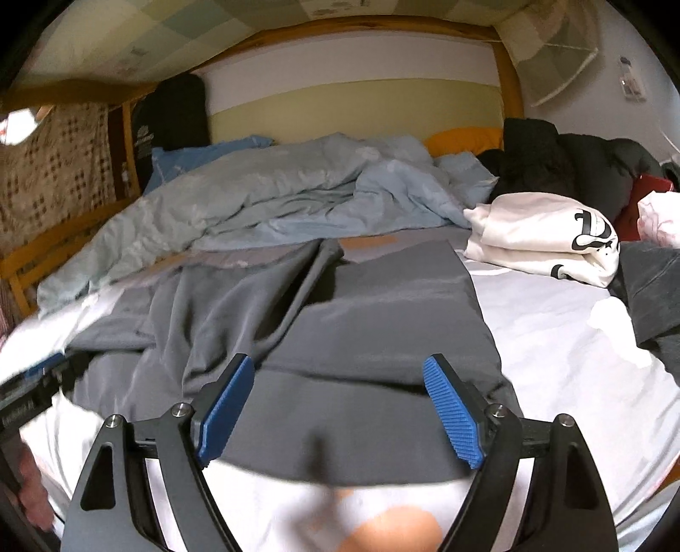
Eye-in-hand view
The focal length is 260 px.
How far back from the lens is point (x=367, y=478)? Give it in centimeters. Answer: 13.1 cm.
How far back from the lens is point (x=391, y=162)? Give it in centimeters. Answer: 66.3 cm.
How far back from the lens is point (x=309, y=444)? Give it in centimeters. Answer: 15.4 cm.
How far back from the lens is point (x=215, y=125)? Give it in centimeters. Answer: 99.3 cm.
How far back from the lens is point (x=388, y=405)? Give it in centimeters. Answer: 17.1 cm.
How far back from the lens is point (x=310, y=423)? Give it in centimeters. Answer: 16.7 cm.
